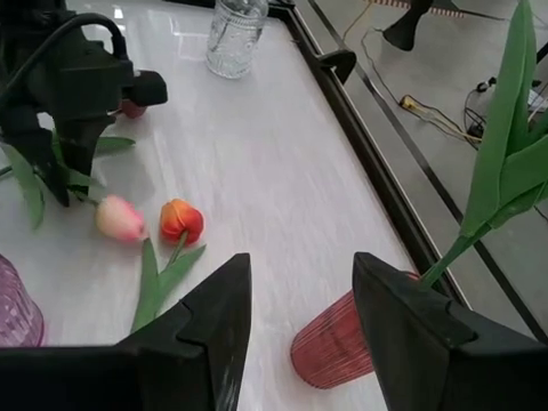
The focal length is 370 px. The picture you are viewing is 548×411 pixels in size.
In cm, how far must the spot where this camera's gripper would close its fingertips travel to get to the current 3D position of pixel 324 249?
27.7

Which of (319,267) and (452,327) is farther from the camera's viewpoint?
(319,267)

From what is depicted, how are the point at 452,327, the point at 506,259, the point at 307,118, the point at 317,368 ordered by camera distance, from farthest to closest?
the point at 506,259
the point at 307,118
the point at 317,368
the point at 452,327

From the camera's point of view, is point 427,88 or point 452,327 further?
point 427,88

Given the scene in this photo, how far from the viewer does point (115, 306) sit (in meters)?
0.28

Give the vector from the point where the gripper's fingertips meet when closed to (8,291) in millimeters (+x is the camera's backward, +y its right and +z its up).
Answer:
(-77, -146, -26)

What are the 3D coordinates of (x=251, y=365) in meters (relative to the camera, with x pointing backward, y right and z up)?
(-0.288, -0.018, -0.126)

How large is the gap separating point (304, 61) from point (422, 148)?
173.9 centimetres

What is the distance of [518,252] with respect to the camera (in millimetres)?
1843

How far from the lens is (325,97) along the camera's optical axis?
0.55 meters

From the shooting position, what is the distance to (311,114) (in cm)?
51.2

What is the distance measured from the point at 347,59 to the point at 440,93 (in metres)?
2.37

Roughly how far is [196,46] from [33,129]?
32.0 cm

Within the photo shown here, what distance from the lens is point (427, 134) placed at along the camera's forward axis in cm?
224.3

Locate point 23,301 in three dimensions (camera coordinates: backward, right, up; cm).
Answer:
(-20.3, -14.1, -5.4)

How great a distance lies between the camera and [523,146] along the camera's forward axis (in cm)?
16.0

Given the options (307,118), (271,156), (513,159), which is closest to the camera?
(513,159)

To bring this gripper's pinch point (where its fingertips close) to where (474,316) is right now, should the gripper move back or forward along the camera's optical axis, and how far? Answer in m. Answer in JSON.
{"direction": "back", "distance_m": 0.041}

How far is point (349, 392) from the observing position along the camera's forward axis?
302mm

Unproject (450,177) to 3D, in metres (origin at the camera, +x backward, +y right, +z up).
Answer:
(-2.044, 0.973, 0.155)

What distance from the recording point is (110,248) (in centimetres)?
30.5

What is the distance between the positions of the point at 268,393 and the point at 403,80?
2655mm

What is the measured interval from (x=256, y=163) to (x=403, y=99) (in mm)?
2217

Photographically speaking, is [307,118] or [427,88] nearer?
[307,118]

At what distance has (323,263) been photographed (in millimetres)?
371

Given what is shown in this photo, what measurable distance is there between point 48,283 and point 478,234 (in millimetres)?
289

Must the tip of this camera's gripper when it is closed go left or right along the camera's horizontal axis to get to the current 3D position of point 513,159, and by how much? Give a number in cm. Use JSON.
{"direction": "right", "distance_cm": 9.6}
